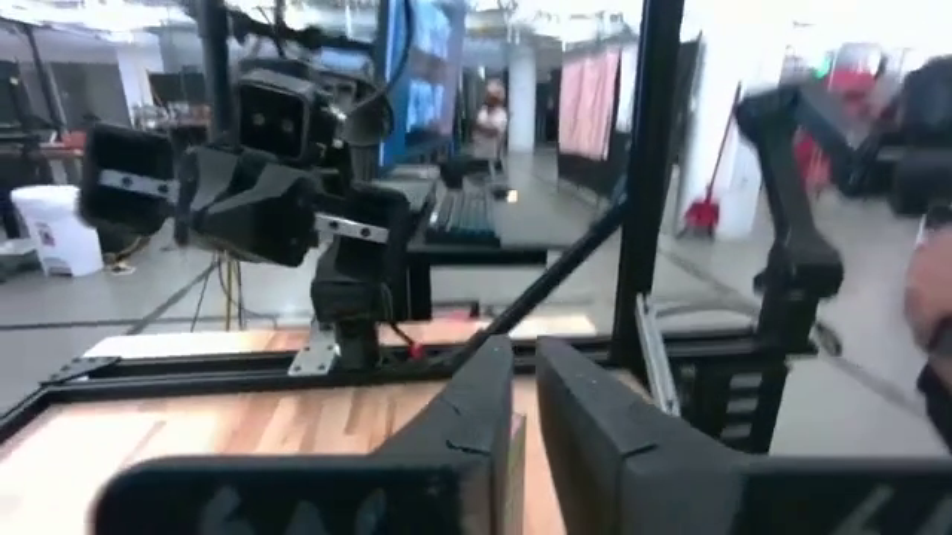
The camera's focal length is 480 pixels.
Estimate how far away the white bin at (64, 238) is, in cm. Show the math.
Physical size ~ 65.3 cm
Opposite edges: (41, 186), (80, 275)
Apparent size = sqrt((80 - 41)**2 + (275 - 186)**2) = 97 px
Depth = focal length * physical size / apparent size = 480 * 65.3 / 97 = 323.1 cm
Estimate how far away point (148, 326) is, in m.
2.744
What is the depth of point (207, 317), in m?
2.872
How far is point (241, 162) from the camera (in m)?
0.291
